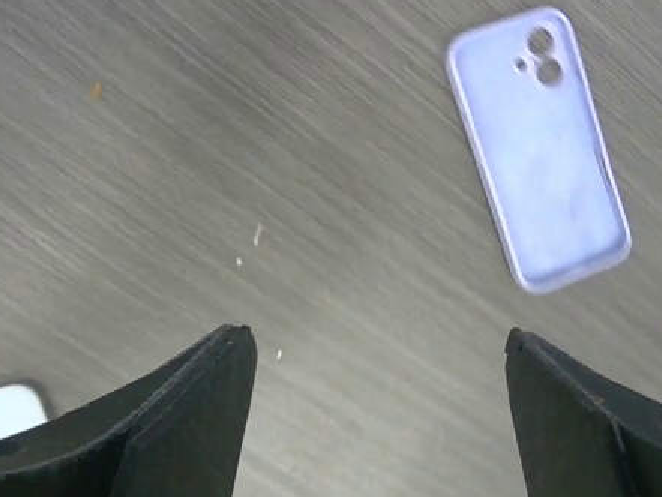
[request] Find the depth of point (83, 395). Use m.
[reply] Somewhere near 0.319 meters.
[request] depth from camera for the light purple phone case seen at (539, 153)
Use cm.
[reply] 34.0 centimeters from the camera.
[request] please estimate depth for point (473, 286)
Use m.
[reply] It's about 0.341 meters away.
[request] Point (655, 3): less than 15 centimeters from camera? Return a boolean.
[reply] false
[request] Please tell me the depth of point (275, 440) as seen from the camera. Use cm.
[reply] It's 33.1 centimeters away.
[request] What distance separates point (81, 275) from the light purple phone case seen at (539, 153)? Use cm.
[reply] Around 26.1 centimeters.
